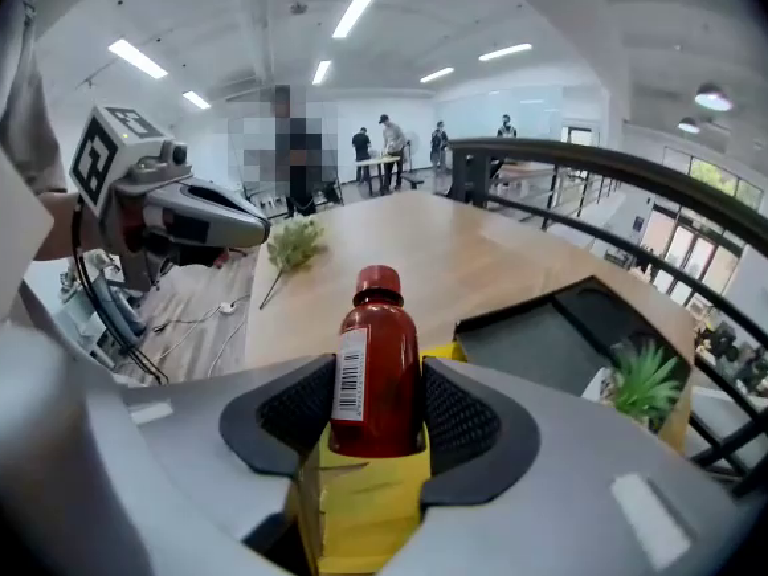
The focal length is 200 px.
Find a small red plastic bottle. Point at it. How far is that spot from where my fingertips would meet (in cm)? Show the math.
Where the fingertips would meet: at (366, 358), depth ≈ 10.7 cm
Small red plastic bottle: at (378, 360), depth ≈ 8.8 cm
Forward = object depth - fingertip depth = 8.8 - 10.7 = -1.9 cm
Right of the fingertips ≈ 0.7 cm
Down from the fingertips ≈ -0.8 cm
Distance = √(forward² + right² + down²) = √((-1.9)² + 0.7² + (-0.8)²) = 2.2 cm
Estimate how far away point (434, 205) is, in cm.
83.8
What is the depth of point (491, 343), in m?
0.195
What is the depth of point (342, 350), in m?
0.096
